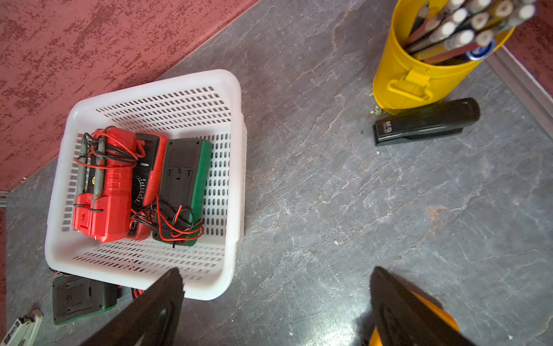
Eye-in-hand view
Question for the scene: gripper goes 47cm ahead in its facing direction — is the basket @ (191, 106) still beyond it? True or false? false
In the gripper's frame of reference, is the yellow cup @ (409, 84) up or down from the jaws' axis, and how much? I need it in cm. up 7.1cm
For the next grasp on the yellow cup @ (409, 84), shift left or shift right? right
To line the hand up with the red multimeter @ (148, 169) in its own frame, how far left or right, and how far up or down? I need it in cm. left 23.3cm, then down 7.3cm
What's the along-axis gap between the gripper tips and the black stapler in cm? 16.4cm
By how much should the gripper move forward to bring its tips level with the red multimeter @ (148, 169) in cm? 25.5cm
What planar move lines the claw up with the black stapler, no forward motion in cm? right 19.2cm, then up 3.6cm
